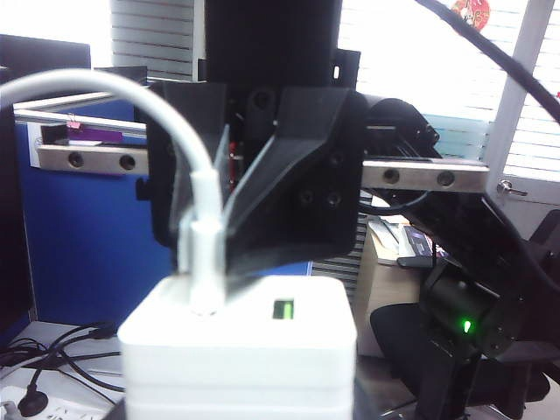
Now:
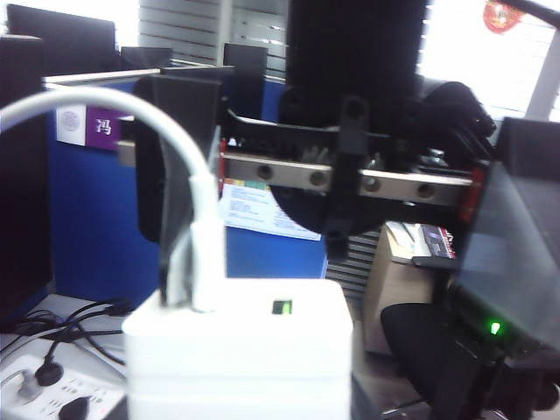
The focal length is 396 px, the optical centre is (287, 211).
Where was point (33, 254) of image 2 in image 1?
[10, 283]
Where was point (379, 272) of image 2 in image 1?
[366, 275]
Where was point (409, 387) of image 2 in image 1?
[404, 388]
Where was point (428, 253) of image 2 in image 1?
[412, 253]
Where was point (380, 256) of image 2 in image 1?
[366, 259]
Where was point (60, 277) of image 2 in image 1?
[42, 303]
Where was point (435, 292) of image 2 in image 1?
[420, 292]
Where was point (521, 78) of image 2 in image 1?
[491, 78]
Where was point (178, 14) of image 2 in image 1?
[151, 32]
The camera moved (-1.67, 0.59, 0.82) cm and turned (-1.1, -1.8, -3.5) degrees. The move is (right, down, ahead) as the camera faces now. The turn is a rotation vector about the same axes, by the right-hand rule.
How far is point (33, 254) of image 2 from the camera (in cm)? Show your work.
Same point in image 1: (10, 283)
Lens distortion: small
Without the rotation = (10, 283) rotated by (1.1, 1.8, 3.5) degrees = (25, 258)
Disparity in x = 25 - 33 = -8 px, too small to triangulate
Estimated depth ≈ 56.2 cm
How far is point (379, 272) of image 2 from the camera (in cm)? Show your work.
Same point in image 1: (366, 275)
Lens distortion: small
Without the rotation = (366, 275) rotated by (1.1, 1.8, 3.5) degrees = (375, 273)
Disparity in x = 375 - 379 = -4 px, too small to triangulate
Estimated depth ≈ 206.9 cm
